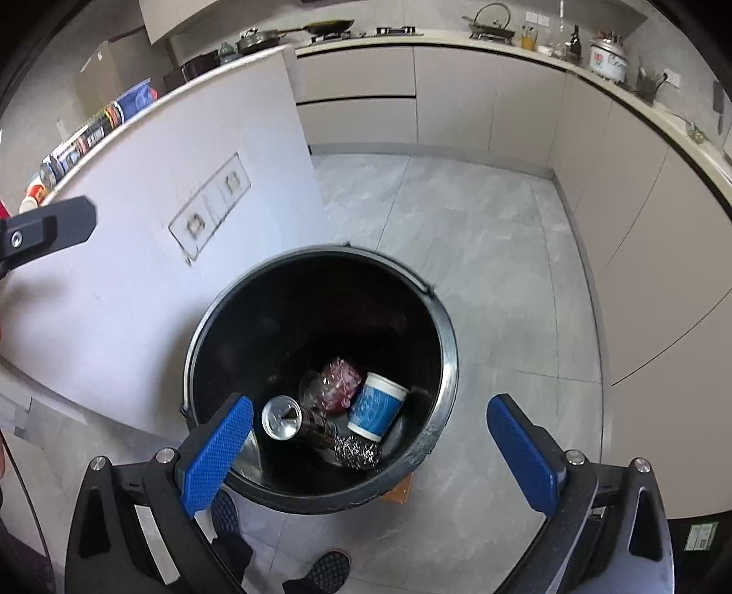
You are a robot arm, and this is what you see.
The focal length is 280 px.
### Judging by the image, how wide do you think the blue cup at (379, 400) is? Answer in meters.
Around 0.06m, I'd say.

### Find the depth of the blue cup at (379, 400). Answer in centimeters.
That's 37cm.

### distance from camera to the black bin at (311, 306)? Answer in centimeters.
Somewhere near 33cm.

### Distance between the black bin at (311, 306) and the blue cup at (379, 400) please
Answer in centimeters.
roughly 16cm

